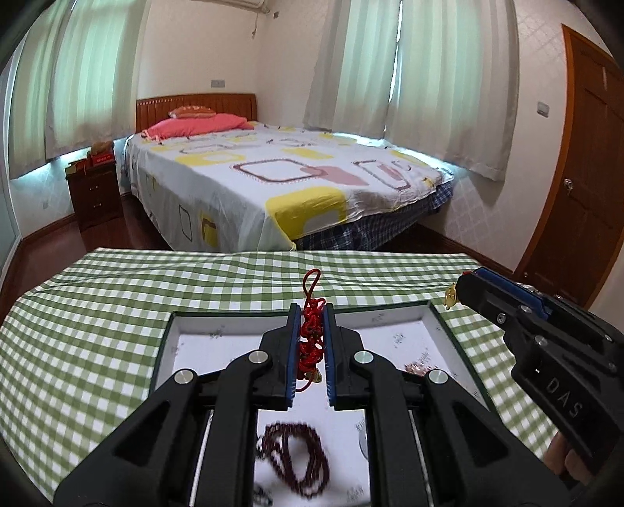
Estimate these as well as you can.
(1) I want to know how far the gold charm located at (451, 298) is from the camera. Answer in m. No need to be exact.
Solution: Close to 0.14 m.
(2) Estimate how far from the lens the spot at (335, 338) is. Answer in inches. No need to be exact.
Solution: I'd say 4 in.
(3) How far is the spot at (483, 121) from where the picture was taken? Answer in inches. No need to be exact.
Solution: Maybe 40 in.
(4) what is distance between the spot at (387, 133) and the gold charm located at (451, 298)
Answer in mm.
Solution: 1744 mm
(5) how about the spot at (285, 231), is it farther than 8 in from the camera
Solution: yes
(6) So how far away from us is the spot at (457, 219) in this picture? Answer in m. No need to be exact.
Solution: 1.46 m, roughly.
